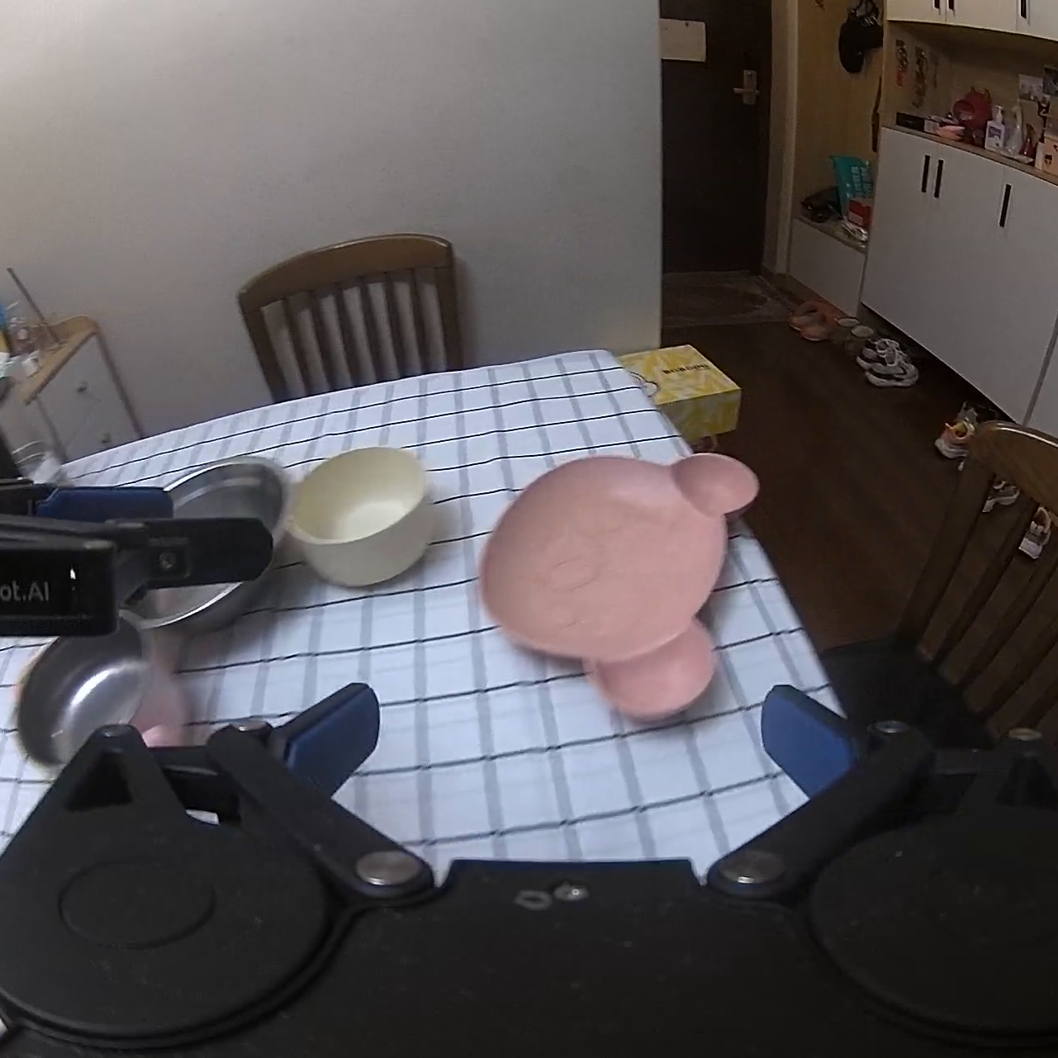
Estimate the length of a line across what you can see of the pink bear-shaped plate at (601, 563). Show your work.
True size ≈ 15.6 cm
Edge pixels: (489, 540), (709, 593)
Size in the image = √((709 - 489)² + (593 - 540)²) = 226 px
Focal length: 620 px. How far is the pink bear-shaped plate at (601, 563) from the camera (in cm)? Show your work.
Distance = focal length × true size / size in the image = 620 × 15.6 / 226 = 42.8 cm
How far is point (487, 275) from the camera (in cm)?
121.7
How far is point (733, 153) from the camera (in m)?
2.488
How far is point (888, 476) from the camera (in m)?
1.706
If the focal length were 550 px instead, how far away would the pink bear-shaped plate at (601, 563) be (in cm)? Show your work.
Distance = focal length × true size / size in the image = 550 × 15.6 / 226 = 38.0 cm
